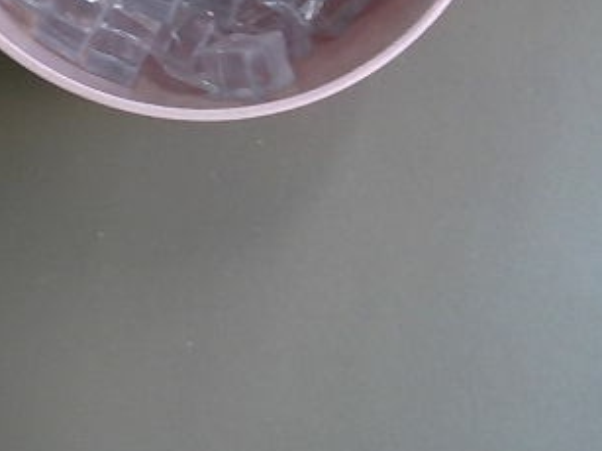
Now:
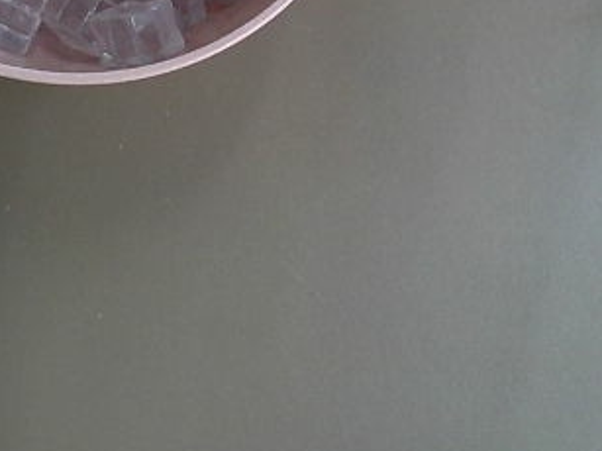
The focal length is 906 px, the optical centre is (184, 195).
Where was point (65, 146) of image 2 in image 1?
[160, 173]
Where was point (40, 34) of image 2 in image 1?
[146, 65]
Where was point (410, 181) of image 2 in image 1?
[502, 213]
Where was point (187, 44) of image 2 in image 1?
[296, 78]
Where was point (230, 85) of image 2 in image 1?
[324, 114]
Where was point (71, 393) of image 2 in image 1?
[163, 420]
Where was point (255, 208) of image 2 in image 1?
[348, 238]
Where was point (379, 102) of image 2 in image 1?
[472, 134]
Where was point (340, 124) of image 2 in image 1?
[432, 155]
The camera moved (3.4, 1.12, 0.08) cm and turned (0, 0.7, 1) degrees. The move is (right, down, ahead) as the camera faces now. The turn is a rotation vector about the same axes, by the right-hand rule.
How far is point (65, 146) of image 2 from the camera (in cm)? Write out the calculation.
Same point in image 1: (160, 173)
Lens distortion: small
Without the rotation = (160, 173) rotated by (0, -0.7, -1) degrees = (149, 174)
Parallax in x = 149 - 65 = 84 px
Pixels from centre = 149 - 184 = -35 px
Depth = (focal length · move right - pixels from centre · move ahead) / parallax = (906 · 3.4 - (-35) · 0.08) / 84 = (3080.4 - (-2.8)) / 84 = 3083.2 / 84 = 36.7 cm
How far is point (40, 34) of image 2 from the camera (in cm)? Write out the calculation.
Same point in image 1: (146, 65)
Lens distortion: small
Without the rotation = (146, 65) rotated by (0, -0.7, -1) degrees = (133, 66)
Parallax in x = 133 - 40 = 93 px
Pixels from centre = 133 - 184 = -51 px
Depth = (focal length · move right - pixels from centre · move ahead) / parallax = (906 · 3.4 - (-51) · 0.08) / 93 = (3080.4 - (-4.08)) / 93 = 3084.48 / 93 = 33.2 cm
